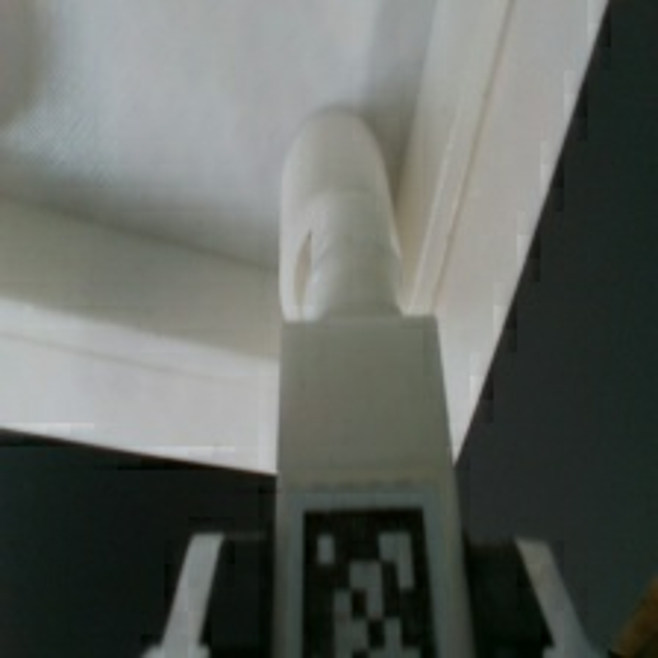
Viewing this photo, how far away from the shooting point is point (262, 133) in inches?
5.05

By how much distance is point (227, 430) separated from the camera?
0.13 metres

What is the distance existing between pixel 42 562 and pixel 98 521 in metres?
0.03

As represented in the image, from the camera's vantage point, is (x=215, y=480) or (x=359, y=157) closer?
(x=359, y=157)

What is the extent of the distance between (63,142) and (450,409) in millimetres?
116

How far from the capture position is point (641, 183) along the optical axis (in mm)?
146

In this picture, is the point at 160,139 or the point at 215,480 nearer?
the point at 160,139

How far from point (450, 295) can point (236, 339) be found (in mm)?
58

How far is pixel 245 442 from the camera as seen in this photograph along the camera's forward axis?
0.13 m

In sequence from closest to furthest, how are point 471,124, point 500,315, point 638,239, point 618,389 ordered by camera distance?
1. point 471,124
2. point 500,315
3. point 638,239
4. point 618,389

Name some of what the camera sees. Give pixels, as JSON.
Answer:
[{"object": "leg", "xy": [362, 442]}]

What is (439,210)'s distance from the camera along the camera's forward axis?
0.369 ft

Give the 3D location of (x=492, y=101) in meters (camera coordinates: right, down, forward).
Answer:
(0.035, -0.028, 0.104)

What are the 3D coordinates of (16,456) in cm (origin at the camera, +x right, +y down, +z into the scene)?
(-11.4, 2.7, 16.7)

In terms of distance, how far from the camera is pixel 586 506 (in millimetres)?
203

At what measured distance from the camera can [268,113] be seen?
0.415 feet

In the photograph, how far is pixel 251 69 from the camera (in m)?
0.12
